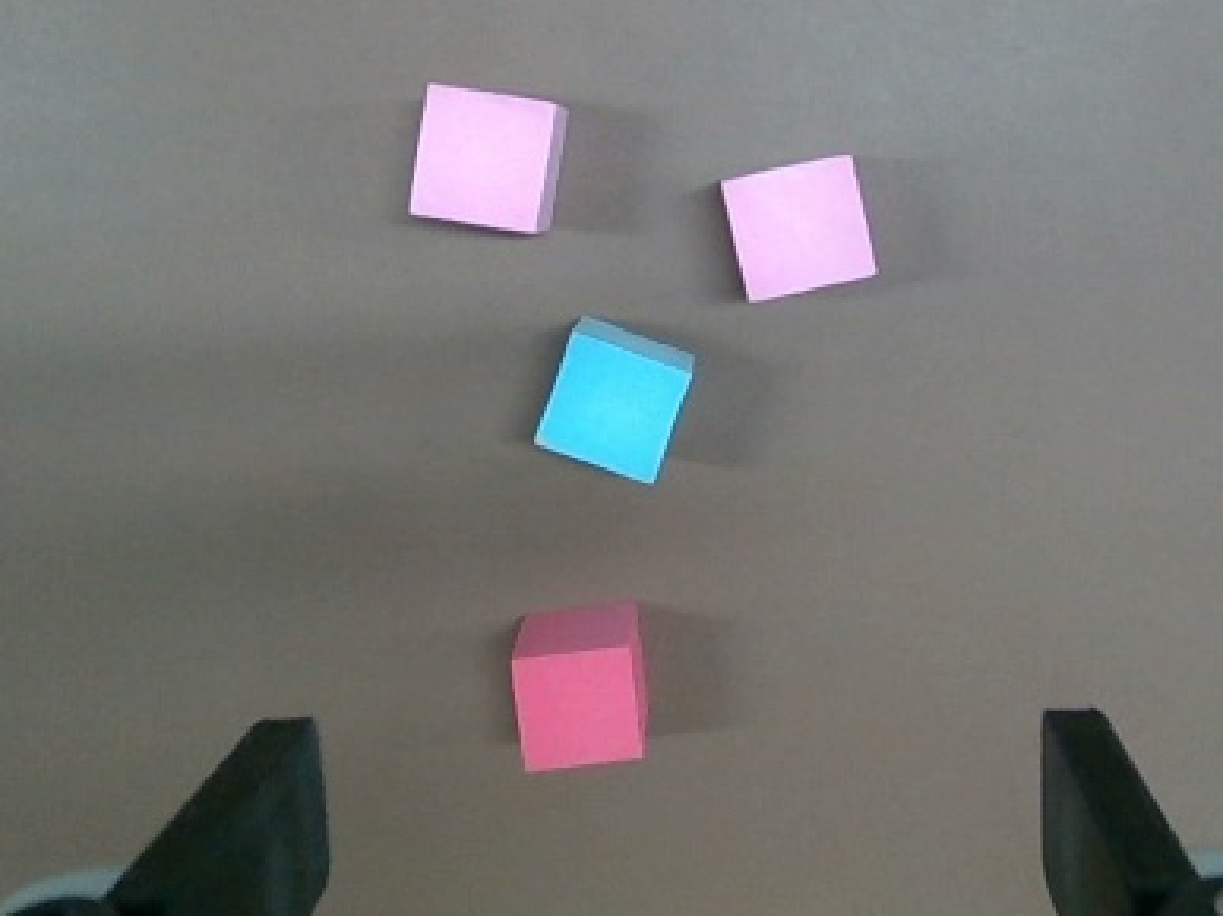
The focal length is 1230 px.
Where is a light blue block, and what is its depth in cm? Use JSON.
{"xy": [611, 402], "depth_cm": 58.5}
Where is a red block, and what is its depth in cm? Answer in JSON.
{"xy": [583, 690], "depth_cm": 59.2}
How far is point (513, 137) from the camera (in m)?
0.567
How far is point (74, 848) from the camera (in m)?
0.661
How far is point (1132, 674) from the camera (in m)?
0.665
